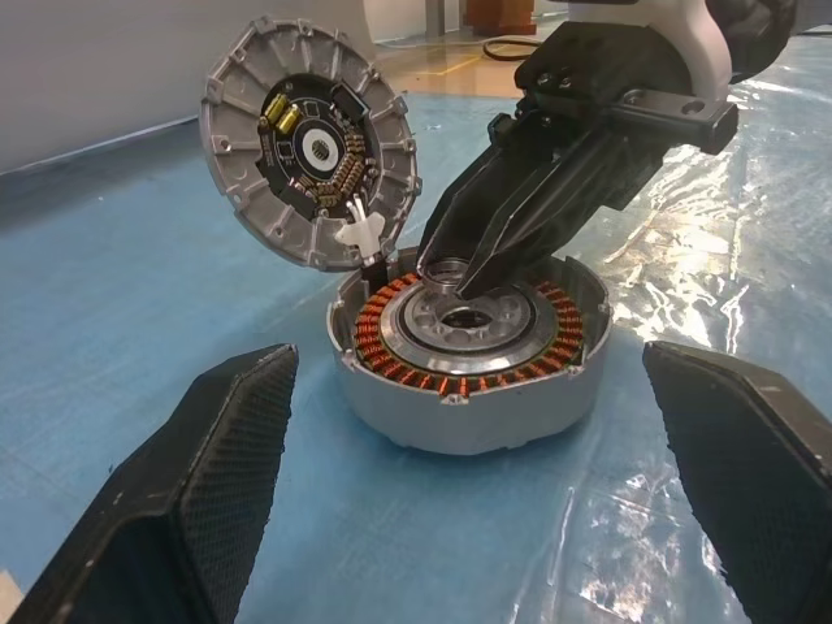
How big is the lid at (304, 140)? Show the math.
Physical size ≈ 8.6 cm
Opposite edges: (224, 57), (397, 237)
Size in pixels = √((397 - 224)² + (237 - 57)²) = 250 px
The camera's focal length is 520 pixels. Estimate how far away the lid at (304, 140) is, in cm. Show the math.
Depth = focal length · physical size / size in pixels = 520 · 8.6 / 250 = 17.9 cm
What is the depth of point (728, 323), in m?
0.212
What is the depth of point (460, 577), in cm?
13.1
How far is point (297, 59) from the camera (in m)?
0.180
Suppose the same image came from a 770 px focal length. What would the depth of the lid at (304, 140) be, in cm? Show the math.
Depth = focal length · physical size / size in pixels = 770 · 8.6 / 250 = 26.5 cm
